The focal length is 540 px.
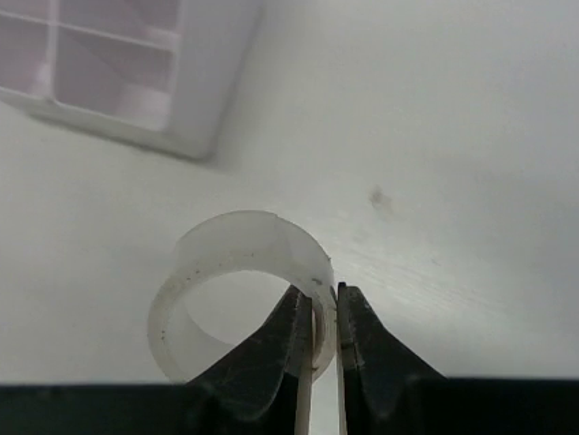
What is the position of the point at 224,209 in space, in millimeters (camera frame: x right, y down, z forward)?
(-48, -6, 405)

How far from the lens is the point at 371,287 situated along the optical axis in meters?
0.36

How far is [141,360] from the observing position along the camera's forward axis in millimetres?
399

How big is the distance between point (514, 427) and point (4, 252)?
0.49 metres

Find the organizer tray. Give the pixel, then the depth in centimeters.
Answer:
(98, 48), 38.9 centimeters

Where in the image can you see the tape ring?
(240, 239)

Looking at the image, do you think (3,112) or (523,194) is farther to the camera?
(3,112)

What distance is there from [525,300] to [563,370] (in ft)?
0.15

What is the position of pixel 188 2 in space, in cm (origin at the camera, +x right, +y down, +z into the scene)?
(-6.2, -13.3, 33.5)

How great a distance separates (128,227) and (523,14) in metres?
0.33

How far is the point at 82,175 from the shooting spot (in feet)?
1.47

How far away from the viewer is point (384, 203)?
0.37 meters

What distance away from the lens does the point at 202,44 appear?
0.36 meters

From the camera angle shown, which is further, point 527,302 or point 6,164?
point 6,164

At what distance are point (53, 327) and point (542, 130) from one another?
0.39 meters

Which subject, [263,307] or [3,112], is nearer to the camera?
[263,307]

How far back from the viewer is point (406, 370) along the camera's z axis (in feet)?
0.28

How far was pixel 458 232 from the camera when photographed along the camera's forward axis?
0.35 metres

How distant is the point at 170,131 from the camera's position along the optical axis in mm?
358
